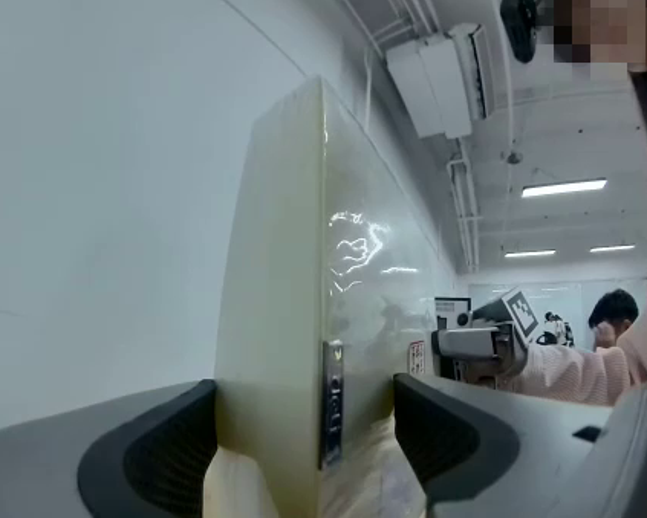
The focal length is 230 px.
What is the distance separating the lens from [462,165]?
7.915ft

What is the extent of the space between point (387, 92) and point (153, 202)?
231.1 centimetres

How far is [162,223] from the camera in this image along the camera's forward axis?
1.525 ft

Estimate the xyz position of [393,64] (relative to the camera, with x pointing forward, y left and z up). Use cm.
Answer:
(141.8, -53.8, 146.9)

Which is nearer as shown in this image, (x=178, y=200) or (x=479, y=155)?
(x=178, y=200)

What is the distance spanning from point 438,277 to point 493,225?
297.2 centimetres

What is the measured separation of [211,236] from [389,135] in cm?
198.3

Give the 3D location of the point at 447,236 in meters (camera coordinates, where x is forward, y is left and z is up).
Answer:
(4.521, -2.596, 0.492)

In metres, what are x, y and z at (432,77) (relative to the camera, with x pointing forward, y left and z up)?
(1.462, -0.859, 1.436)

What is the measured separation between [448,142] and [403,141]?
79.6 cm

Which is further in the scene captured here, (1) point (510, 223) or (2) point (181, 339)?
(1) point (510, 223)

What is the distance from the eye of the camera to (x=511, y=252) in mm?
4885

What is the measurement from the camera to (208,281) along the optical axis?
0.554 m

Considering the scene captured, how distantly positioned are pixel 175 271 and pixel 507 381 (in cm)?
63.6

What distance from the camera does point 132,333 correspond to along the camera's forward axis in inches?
15.28

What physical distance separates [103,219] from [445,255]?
4940 mm

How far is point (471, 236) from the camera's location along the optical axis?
4181mm

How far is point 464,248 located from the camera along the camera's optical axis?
4766 millimetres

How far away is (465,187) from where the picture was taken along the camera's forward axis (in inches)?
106.18

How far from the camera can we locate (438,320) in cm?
104.8

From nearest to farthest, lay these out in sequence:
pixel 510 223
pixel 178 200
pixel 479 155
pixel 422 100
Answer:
pixel 178 200
pixel 422 100
pixel 479 155
pixel 510 223

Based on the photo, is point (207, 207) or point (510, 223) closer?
point (207, 207)

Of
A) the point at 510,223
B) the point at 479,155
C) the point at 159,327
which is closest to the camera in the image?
the point at 159,327
